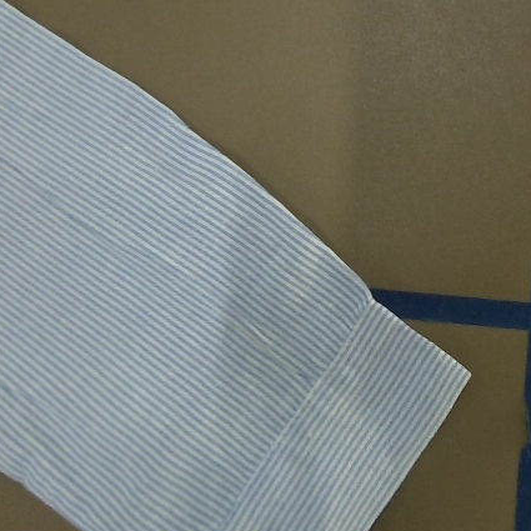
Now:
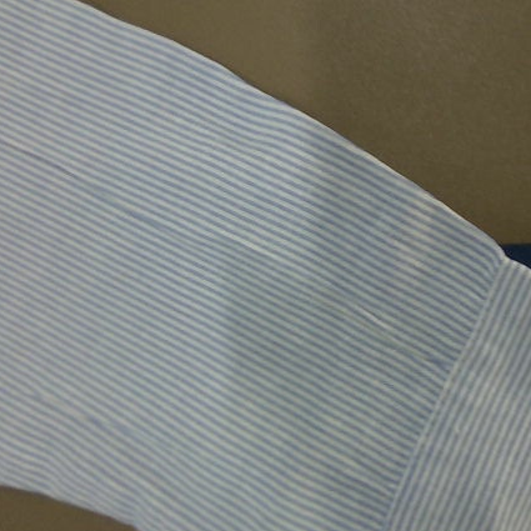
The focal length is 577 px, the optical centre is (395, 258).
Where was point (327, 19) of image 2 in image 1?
[263, 88]
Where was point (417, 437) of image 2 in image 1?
[276, 436]
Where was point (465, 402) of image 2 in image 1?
[321, 412]
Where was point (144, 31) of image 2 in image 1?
[111, 72]
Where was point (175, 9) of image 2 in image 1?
[140, 58]
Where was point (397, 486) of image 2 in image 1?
[252, 474]
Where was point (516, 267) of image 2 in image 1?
[379, 308]
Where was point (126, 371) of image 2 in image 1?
[42, 349]
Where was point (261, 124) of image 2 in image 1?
[194, 162]
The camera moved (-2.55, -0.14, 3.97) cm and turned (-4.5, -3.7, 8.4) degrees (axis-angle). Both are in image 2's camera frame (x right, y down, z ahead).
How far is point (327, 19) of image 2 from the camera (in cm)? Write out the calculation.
In image 1: (263, 88)
Lens distortion: small
With the camera's turn undone = (263, 88) rotated by (4.5, 3.7, -8.4) degrees = (272, 59)
Disparity in x = 272 - 327 = -55 px
Pixels from centre = 272 - 395 = -123 px
Depth = (focal length * move right - pixels from centre * move ahead) / disparity = (577 * (-2.55) - (-123) * 3.97) / (-55) = (-1471.35 - (-488.31)) / (-55) = -983.04 / (-55) = 17.9 cm
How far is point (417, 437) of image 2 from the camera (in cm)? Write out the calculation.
In image 1: (276, 436)
Lens distortion: small
With the camera's turn undone = (276, 436) rotated by (4.5, 3.7, -8.4) degrees = (339, 398)
Disparity in x = 339 - 417 = -78 px
Pixels from centre = 339 - 395 = -56 px
Depth = (focal length * move right - pixels from centre * move ahead) / disparity = (577 * (-2.55) - (-56) * 3.97) / (-78) = (-1471.35 - (-222.32)) / (-78) = -1249.03 / (-78) = 16.0 cm
